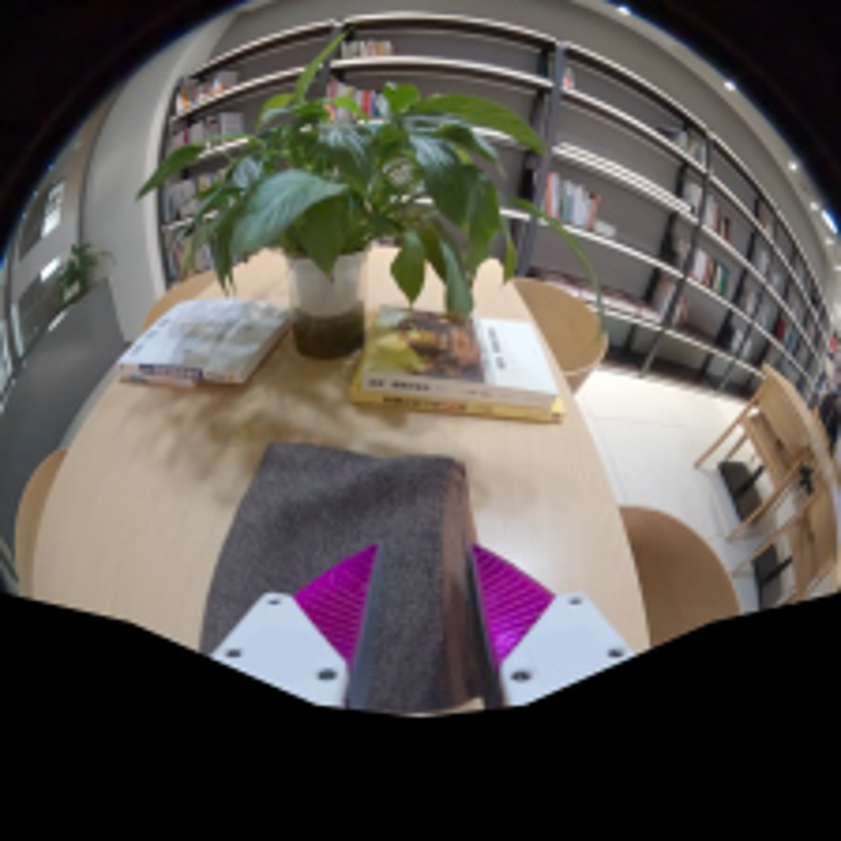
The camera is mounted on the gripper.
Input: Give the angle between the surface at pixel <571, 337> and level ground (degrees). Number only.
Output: 79
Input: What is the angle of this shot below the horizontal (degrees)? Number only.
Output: 44
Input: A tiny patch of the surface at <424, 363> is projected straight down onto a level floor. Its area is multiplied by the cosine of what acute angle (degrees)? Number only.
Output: 3
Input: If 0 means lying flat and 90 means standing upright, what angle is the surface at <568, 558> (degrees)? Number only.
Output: 0
